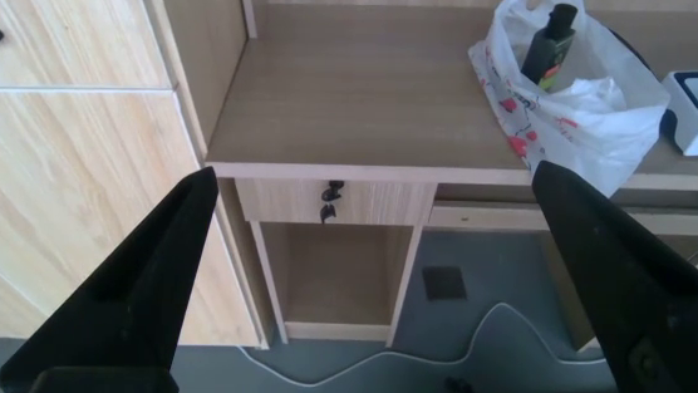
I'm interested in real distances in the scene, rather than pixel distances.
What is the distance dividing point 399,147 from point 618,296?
46.6 centimetres

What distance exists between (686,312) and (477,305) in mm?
1075

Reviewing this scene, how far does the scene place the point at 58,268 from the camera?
2.228ft

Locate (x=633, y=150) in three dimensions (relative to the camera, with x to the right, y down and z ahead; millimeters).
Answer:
(317, -52, 471)

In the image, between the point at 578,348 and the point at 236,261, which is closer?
the point at 236,261

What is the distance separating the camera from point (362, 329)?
3.127 ft

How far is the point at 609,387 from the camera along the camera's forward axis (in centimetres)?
99.1

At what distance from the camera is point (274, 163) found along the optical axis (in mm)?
518

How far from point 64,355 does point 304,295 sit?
0.923 meters

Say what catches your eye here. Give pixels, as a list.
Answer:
- bag (561, 88)

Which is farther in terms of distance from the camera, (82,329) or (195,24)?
(195,24)

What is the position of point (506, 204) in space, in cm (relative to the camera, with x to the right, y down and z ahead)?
(22.9, 1.1, 61.0)

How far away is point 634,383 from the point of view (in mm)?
87

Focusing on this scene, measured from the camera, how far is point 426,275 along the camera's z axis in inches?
44.27

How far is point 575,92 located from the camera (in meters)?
0.465

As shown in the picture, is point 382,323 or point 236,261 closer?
point 236,261

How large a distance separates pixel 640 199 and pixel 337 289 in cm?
62.1

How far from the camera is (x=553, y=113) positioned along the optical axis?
48.7cm
